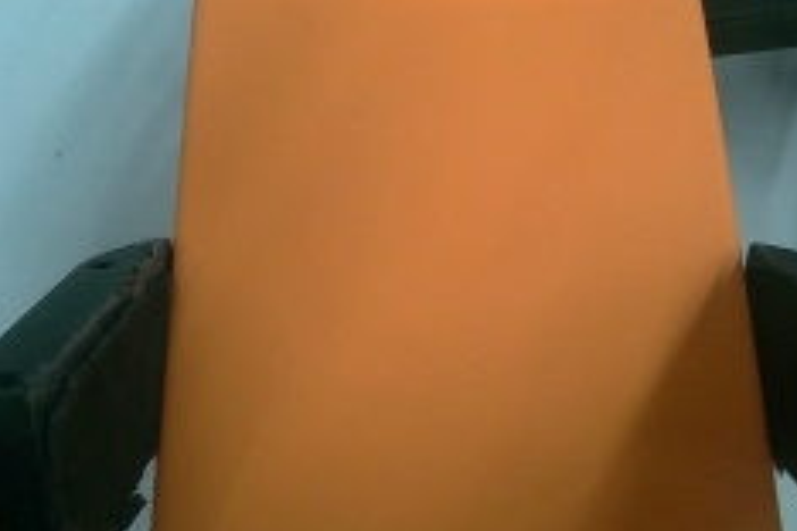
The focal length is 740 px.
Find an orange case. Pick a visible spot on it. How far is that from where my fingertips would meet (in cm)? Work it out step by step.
Where the fingertips would meet: pixel (454, 287), depth: about 11.4 cm
Orange case: pixel (468, 471), depth: about 7.8 cm
Ahead = object depth - fingertip depth = 7.8 - 11.4 = -3.6 cm
Right of the fingertips: about -0.2 cm
Down from the fingertips: about 1.7 cm
Distance = sqrt(ahead^2 + right^2 + down^2) = sqrt((-3.6)^2 + (-0.2)^2 + 1.7^2) = 4.0 cm
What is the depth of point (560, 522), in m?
0.077
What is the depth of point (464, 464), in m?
0.078
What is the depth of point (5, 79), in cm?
17.1
